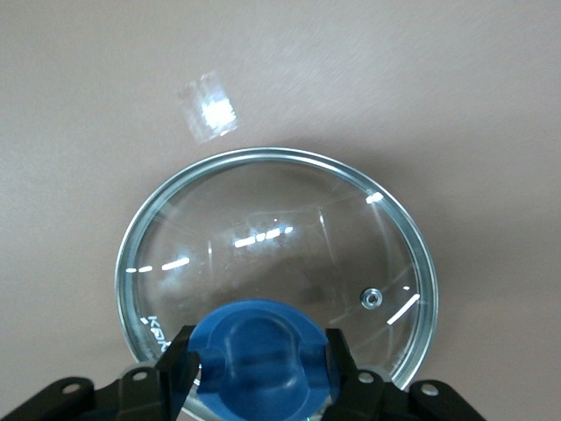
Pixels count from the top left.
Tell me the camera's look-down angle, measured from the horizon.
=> around 76 deg
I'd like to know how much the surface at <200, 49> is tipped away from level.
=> around 0 deg
